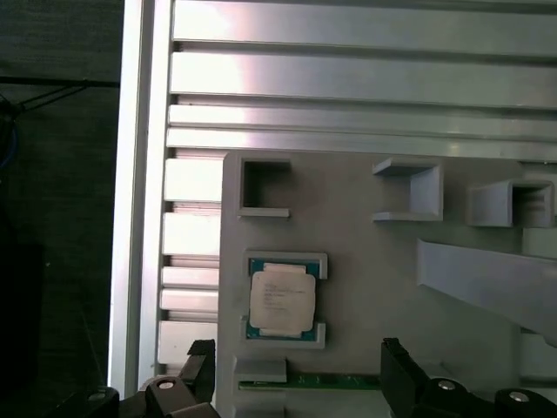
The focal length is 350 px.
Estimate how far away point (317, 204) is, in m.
0.247
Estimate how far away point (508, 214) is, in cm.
20.8
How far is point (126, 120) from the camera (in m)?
0.254
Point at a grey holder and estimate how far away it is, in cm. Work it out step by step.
Position in the image: (422, 171)
Opposite edges: (407, 157), (407, 220)
Size in pixels = 220 - 157 = 63 px
Actual size ~ 3.9 cm
Distance from the camera = focal length * actual size / size in pixels = 350 * 3.9 / 63 = 21.7 cm
